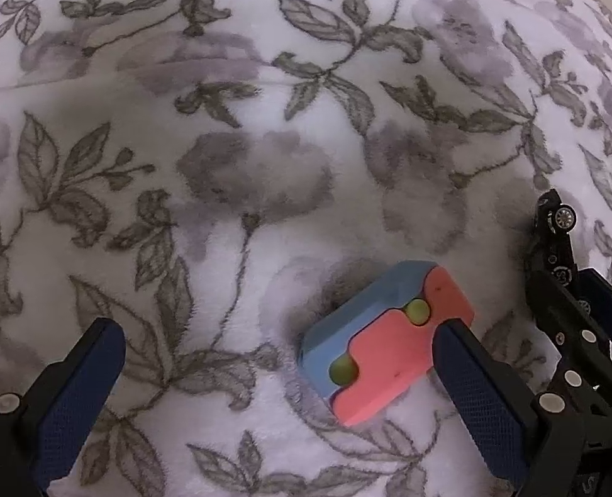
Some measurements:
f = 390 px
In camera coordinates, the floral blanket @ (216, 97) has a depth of 0.161 m.
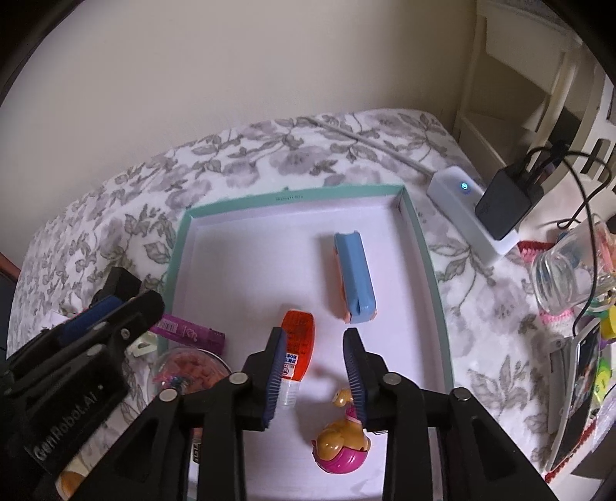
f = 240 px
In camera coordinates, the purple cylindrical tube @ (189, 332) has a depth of 0.166 m.
